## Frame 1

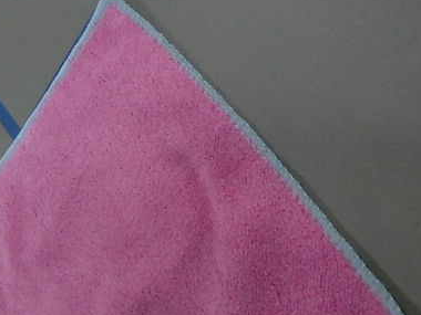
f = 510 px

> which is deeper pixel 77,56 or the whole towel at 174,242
Pixel 77,56.
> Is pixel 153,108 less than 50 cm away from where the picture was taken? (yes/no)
Yes.
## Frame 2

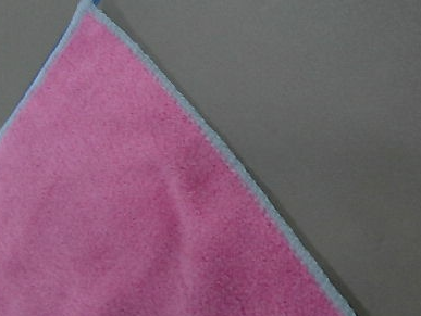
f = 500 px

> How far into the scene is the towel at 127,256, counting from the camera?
Approx. 26.1 cm.
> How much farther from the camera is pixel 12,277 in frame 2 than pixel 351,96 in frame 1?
8.7 cm.
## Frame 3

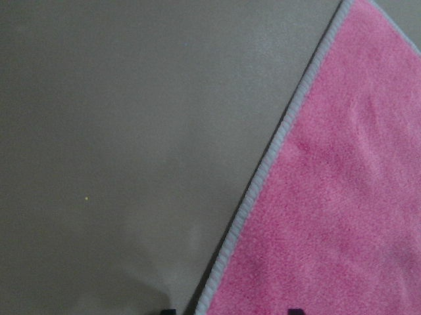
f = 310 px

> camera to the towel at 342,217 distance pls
Approx. 19.5 cm.
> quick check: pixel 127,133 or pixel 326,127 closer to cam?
Pixel 127,133.
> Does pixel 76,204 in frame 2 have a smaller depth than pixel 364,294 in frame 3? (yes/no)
No.
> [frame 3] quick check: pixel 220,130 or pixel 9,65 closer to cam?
Pixel 9,65.
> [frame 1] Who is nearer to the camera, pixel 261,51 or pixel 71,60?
Pixel 261,51.
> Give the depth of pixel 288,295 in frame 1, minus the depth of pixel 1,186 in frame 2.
-8.7 cm.
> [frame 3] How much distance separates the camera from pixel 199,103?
Approx. 16.2 cm.
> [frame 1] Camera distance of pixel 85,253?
Approx. 29.6 cm.
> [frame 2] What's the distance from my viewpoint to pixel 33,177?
Approx. 30.3 cm.
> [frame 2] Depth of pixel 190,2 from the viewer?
Approx. 25.3 cm.
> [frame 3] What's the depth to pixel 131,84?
Approx. 14.9 cm.
